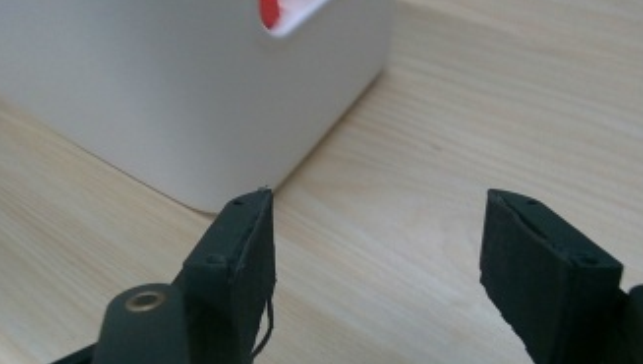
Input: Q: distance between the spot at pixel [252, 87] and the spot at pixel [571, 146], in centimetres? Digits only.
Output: 17.3
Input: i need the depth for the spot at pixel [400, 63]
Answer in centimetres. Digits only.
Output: 28.3
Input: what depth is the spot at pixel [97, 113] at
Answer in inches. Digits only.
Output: 7.7
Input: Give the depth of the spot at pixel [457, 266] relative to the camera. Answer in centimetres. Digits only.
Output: 18.9
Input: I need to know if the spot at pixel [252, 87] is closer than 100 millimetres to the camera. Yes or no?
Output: no
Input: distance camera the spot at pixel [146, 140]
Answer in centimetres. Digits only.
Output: 18.5
